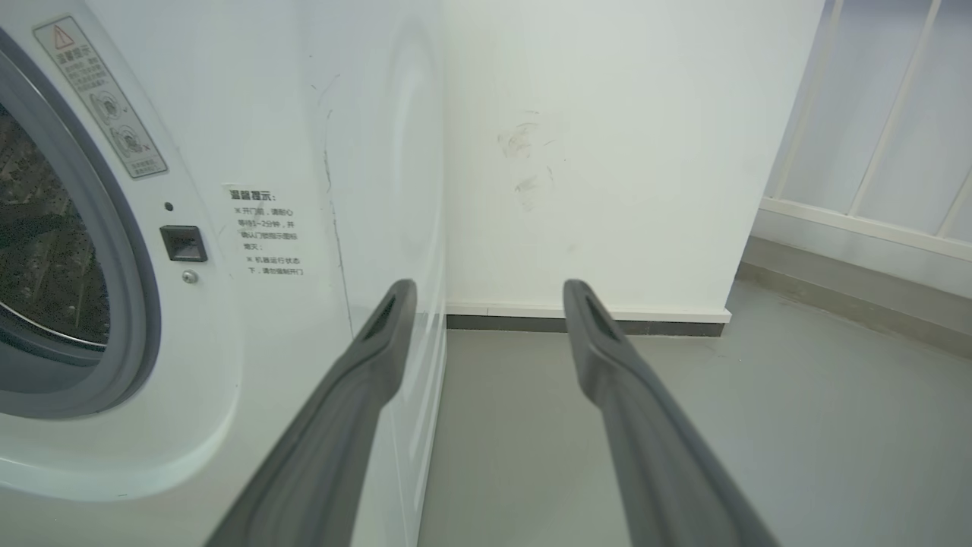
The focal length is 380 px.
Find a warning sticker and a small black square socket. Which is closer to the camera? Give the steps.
Warning sticker: at (99, 96), depth ≈ 18.3 cm
Small black square socket: at (184, 243), depth ≈ 22.0 cm
Depths: 18.3 < 22.0
Answer: warning sticker
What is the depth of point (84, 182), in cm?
20.2
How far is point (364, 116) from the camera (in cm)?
23.5
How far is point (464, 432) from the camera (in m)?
0.68
